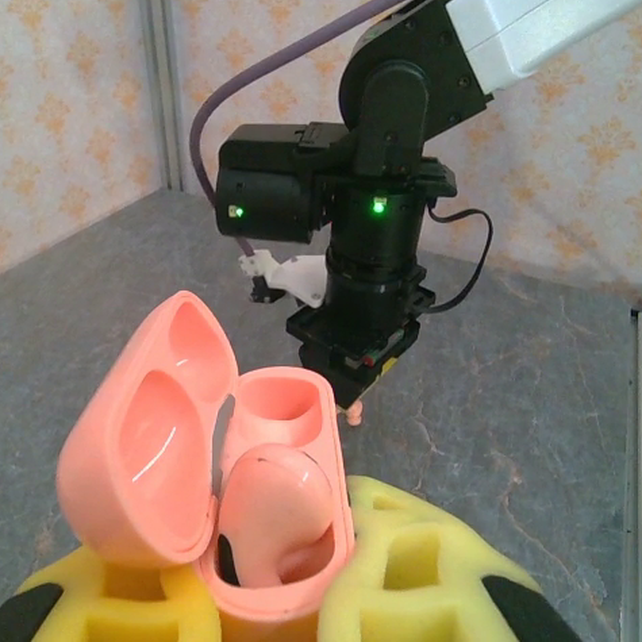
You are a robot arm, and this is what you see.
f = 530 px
The breadth of the earbud is about 1.7 cm.
Measured from the camera, the earbud is 7.1 cm away.
The estimated depth of the coral-pink charging case from the camera is 6.8 cm.
